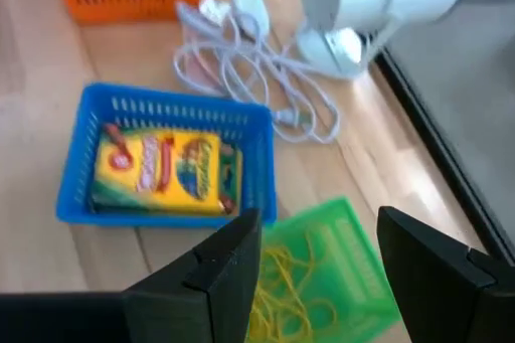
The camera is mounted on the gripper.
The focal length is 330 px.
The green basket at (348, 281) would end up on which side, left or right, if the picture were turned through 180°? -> left
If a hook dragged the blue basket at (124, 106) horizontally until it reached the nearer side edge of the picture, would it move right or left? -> left
